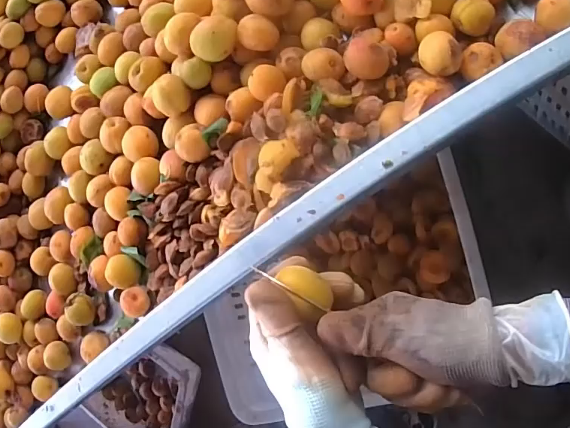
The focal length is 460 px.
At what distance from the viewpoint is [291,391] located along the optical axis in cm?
27.7

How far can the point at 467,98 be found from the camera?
31.4 cm

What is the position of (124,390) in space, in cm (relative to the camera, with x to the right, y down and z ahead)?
(-38.2, 39.0, 96.9)

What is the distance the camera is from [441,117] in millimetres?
322

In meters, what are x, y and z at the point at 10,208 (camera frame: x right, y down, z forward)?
(-0.419, -0.027, 0.615)

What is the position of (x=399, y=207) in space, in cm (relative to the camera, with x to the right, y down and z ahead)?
(18.0, -1.3, 71.9)

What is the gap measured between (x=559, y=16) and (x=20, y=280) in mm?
697

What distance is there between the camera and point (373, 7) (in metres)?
0.37

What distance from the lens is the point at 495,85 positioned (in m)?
0.30

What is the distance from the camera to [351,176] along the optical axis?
349 mm

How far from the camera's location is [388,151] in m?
0.34

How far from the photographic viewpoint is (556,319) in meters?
0.23

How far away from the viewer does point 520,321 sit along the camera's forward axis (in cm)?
24.5
